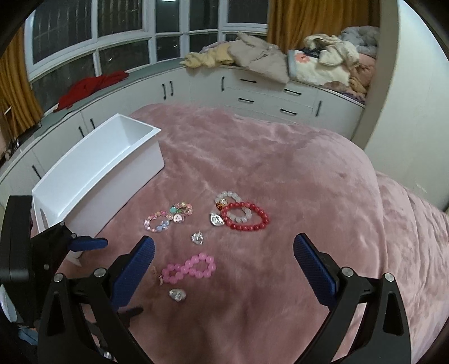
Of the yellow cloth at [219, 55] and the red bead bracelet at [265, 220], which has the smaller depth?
red bead bracelet

